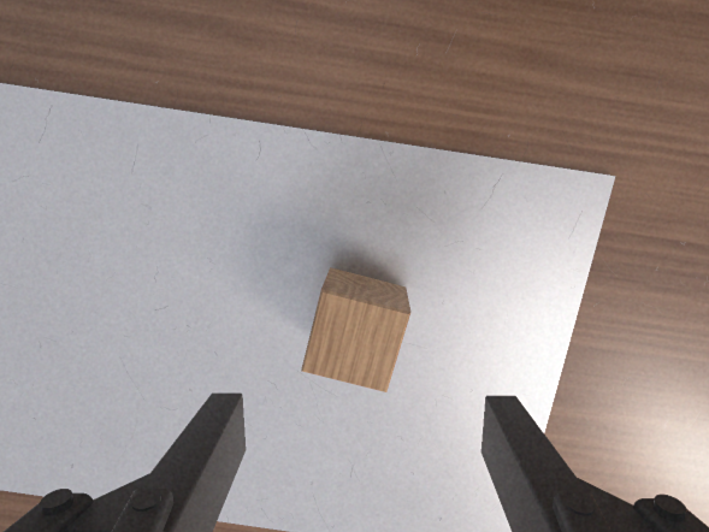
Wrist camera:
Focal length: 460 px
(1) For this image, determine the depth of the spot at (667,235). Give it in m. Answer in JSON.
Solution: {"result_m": 0.210}
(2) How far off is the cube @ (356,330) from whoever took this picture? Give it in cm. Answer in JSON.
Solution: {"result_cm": 18.6}
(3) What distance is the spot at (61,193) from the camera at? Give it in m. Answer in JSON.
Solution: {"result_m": 0.217}
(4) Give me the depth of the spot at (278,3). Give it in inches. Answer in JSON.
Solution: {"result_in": 7.7}
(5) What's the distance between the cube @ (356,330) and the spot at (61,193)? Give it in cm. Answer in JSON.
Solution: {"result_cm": 15.2}
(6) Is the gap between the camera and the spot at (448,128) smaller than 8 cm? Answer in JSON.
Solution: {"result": false}
